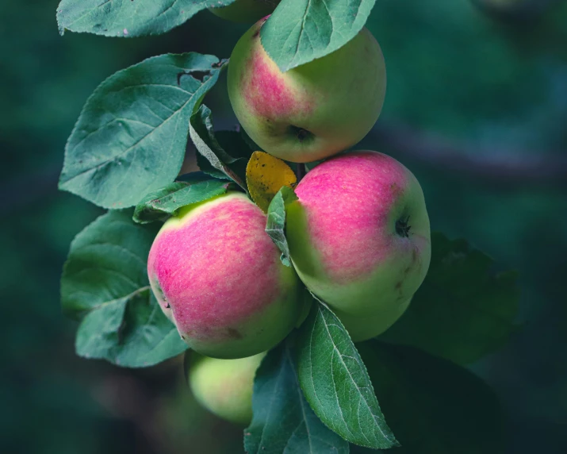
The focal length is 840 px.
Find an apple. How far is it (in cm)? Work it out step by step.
Location: (361, 238)
Edge pixels: (350, 152), (372, 336)
Size in the image = √((372 - 350)² + (336 - 152)²) = 185 px
Real size ≈ 6.5 cm
Depth = focal length × real size / size in the image = 840 × 6.5 / 185 = 29.5 cm
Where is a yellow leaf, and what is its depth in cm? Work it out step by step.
Location: (267, 178)
Edge pixels: (262, 209), (272, 155)
Size in the image = √((272 - 262)² + (209 - 155)²) = 55 px
Real size ≈ 2.0 cm
Depth = focal length × real size / size in the image = 840 × 2.0 / 55 = 30.5 cm
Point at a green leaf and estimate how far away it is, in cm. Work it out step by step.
Location: (136, 128)
Edge pixels: (80, 195), (199, 54)
Size in the image = √((199 - 80)² + (195 - 54)²) = 185 px
Real size ≈ 7.4 cm
Depth = focal length × real size / size in the image = 840 × 7.4 / 185 = 33.6 cm
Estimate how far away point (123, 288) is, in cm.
38.0
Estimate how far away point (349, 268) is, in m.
0.291
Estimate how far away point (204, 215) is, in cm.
31.4
